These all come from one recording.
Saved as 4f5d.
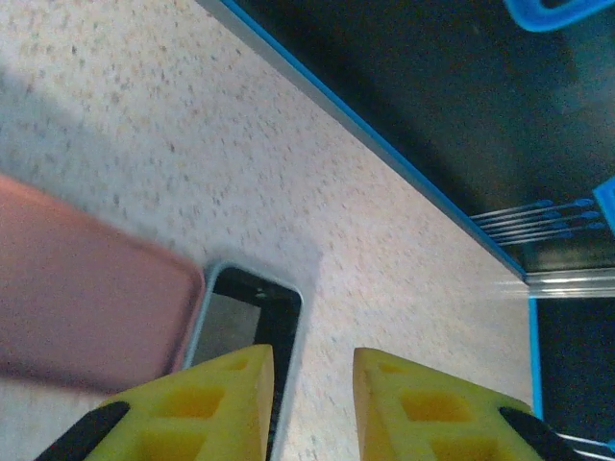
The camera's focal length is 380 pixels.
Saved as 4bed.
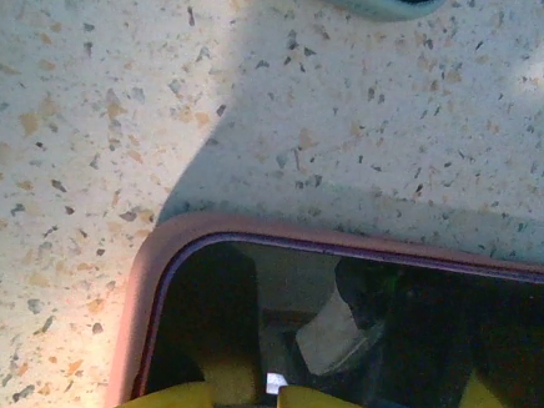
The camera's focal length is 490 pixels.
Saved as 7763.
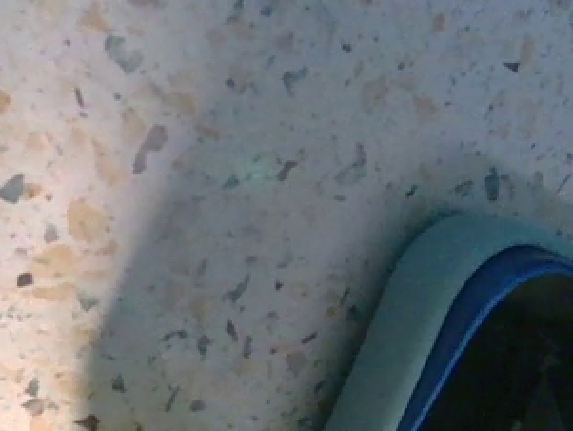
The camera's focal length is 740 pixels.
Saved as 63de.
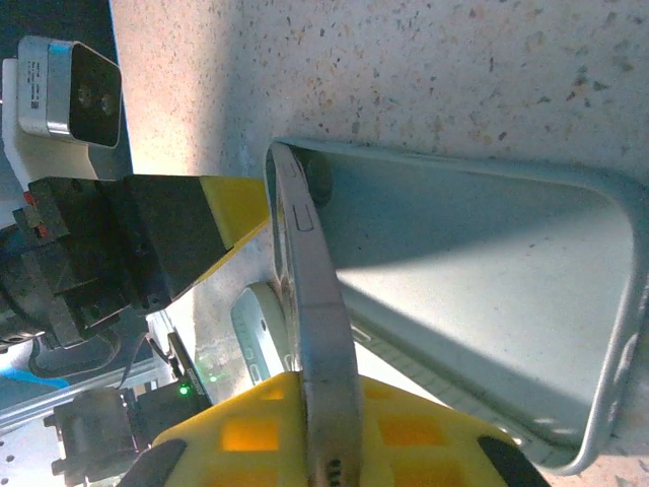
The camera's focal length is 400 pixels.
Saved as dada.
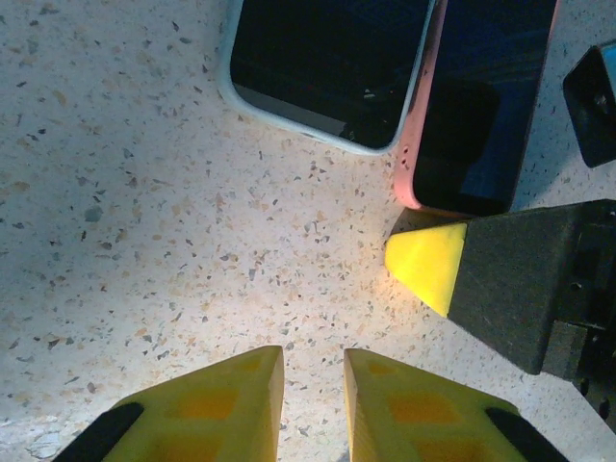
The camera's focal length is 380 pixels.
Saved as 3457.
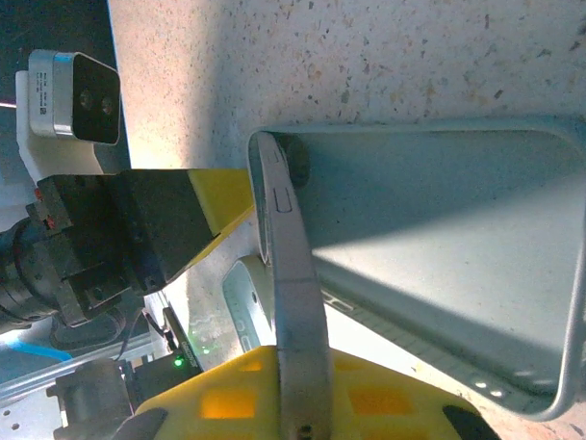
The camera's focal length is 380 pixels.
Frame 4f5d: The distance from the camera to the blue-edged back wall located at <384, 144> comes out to 15.7 inches.
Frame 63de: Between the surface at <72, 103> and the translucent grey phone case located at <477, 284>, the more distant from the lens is the surface at <72, 103>.
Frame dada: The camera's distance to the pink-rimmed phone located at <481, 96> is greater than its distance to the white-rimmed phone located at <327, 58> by 1.5 inches.
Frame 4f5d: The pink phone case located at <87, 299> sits 6.8 inches from the camera.
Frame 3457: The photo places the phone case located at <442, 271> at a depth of 4.5 inches.
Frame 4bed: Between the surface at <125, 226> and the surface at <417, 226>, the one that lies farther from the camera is the surface at <417, 226>.
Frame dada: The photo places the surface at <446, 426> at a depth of 2.3 inches.
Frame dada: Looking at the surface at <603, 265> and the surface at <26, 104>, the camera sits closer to the surface at <26, 104>.
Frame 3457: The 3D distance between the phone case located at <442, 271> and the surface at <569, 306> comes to 1.4 inches.
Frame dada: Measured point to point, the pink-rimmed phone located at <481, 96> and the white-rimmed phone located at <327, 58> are 3.1 inches apart.
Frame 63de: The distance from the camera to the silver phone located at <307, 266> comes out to 3.3 inches.
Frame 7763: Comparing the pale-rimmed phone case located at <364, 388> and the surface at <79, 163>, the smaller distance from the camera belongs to the surface at <79, 163>.
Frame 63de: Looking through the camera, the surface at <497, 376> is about 4.4 inches away.
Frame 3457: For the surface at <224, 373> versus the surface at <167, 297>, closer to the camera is the surface at <224, 373>.
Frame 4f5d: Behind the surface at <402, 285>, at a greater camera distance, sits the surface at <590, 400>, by 9.3 inches.
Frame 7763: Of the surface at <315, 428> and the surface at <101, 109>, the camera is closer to the surface at <101, 109>.
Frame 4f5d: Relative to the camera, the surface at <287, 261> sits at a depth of 10.5 inches.
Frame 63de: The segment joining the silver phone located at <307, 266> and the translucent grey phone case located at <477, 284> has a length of 2.2 inches.
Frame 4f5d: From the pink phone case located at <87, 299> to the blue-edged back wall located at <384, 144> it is 12.5 inches.
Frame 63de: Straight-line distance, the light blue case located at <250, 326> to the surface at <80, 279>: 5.1 inches.
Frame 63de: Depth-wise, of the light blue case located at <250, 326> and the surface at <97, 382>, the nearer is the light blue case located at <250, 326>.
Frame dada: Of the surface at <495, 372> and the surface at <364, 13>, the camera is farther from the surface at <495, 372>.
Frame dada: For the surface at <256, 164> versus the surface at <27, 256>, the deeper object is the surface at <256, 164>.
